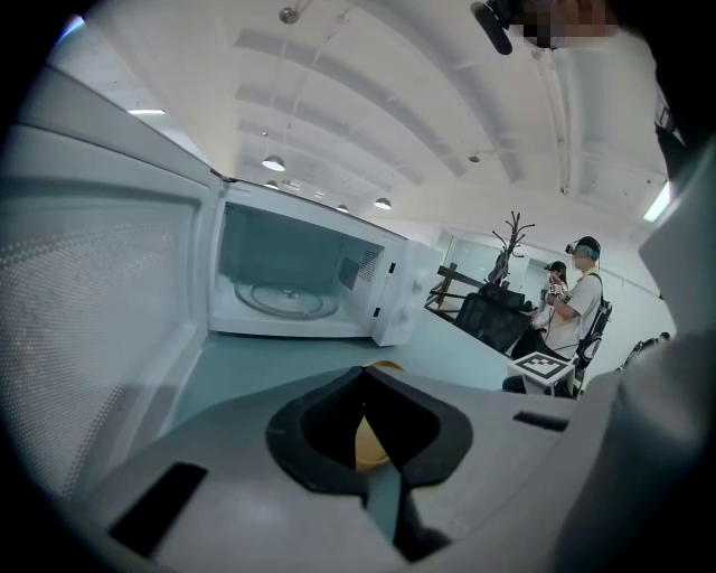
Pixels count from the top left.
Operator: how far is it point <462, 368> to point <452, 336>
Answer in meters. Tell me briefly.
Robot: From point <462, 368> to point <452, 336> it is 0.243m.
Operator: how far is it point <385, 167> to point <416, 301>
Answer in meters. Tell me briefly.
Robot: From point <385, 167> to point <416, 301> it is 5.405m.
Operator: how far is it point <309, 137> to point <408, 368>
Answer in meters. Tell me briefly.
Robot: From point <309, 137> to point <408, 368> it is 5.296m.
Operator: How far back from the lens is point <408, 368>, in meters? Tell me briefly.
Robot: The estimated depth of point <408, 368> from the camera is 0.343m.
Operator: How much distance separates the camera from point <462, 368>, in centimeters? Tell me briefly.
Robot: The camera sees point <462, 368> at a depth of 38.9cm.
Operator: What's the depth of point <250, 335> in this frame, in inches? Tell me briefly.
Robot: Point <250, 335> sits 10.9in from the camera.
